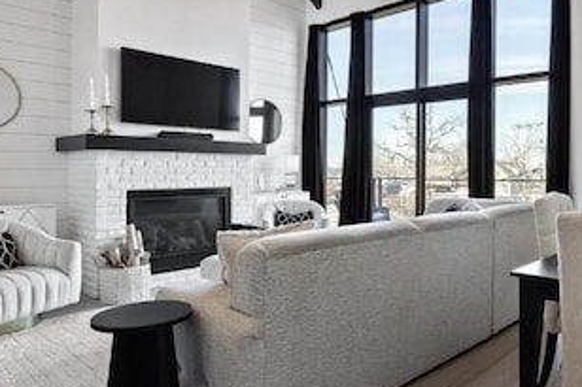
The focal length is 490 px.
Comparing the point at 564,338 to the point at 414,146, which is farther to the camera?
the point at 414,146

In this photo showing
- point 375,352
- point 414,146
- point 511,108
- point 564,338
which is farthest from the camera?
point 414,146

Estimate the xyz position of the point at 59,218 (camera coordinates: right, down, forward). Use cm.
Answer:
(-217, 21, 546)

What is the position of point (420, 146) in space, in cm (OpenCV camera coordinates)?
(173, -63, 621)

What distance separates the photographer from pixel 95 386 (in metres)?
2.94

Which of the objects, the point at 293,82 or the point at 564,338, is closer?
the point at 564,338

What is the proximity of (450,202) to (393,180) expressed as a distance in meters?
2.40

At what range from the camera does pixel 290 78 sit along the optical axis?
296 inches

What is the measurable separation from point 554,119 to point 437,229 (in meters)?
2.89

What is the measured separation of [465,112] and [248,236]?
4.31m

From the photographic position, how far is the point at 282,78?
743cm

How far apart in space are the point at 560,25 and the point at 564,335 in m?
4.05

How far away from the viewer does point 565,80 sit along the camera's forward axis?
14.6 ft

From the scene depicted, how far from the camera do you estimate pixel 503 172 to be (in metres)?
5.22

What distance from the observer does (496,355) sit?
9.32 ft

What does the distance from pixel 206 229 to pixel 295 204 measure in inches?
55.0

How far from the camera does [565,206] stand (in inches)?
98.3

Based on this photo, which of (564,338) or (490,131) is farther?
(490,131)

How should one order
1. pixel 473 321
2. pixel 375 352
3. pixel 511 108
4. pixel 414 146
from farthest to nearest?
pixel 414 146 → pixel 511 108 → pixel 473 321 → pixel 375 352

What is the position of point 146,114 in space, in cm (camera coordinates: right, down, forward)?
(-135, -81, 527)

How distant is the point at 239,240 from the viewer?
2165 millimetres

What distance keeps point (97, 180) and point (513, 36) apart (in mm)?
4522

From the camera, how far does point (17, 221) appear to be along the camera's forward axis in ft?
15.4
